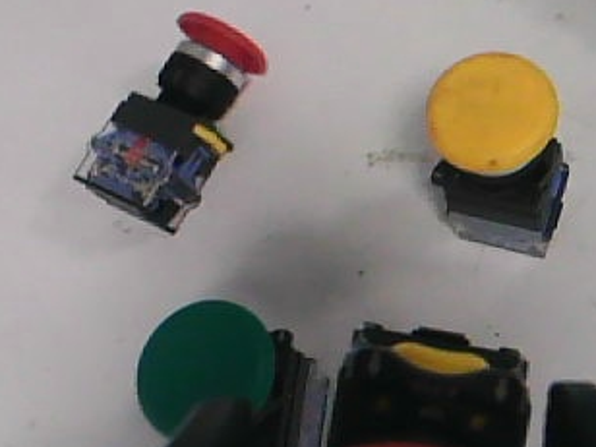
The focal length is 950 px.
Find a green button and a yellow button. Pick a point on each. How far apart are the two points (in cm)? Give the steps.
Green button: pixel (213, 349), depth ≈ 24.4 cm
Yellow button: pixel (492, 107), depth ≈ 25.2 cm
Offset in the image plane ≈ 9.6 cm
Depth offset = 25.2 - 24.4 = 0.8 cm
Straight-line distance = √(offset in the image plane² + depth offset²) = √(9.6² + 0.8²) = 9.6 cm
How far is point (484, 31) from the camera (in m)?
0.355
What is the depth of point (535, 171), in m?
0.269
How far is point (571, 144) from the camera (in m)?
0.329
